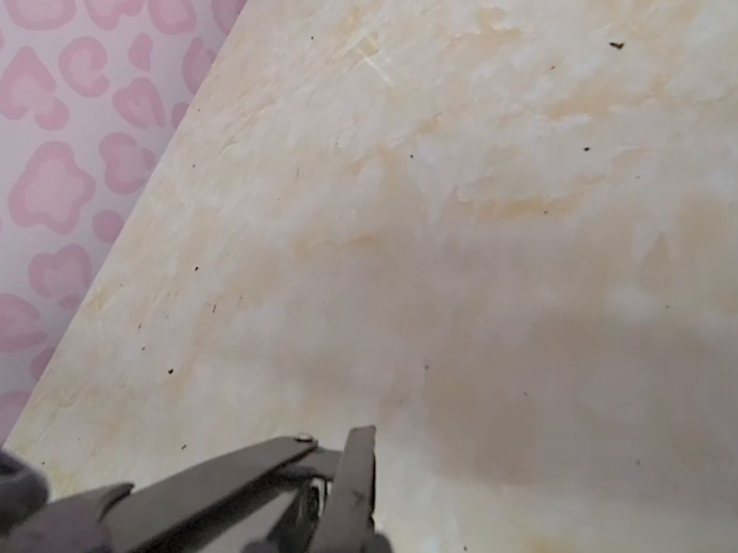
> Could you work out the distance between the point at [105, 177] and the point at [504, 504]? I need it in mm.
589 mm
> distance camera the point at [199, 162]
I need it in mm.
587 mm
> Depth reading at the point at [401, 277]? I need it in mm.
346 mm
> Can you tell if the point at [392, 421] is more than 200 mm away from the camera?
yes
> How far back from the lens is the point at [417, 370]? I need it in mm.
313 mm
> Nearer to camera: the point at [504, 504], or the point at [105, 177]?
the point at [504, 504]
